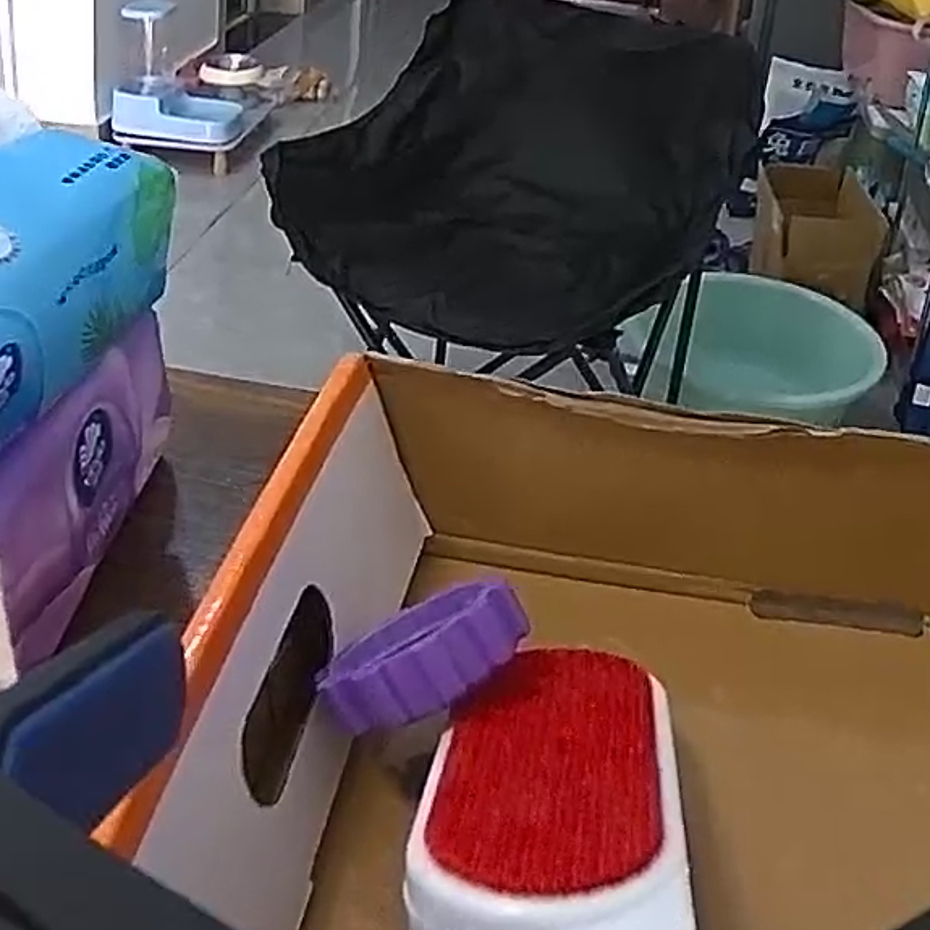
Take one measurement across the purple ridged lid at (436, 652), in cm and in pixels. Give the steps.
Physical size ≈ 5.4 cm
Endpoints: (332, 721), (518, 600)
Size in pixels = √((518 - 332)² + (721 - 600)²) = 222 px
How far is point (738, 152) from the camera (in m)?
1.48
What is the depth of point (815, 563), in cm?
37.5
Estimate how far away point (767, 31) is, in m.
2.89
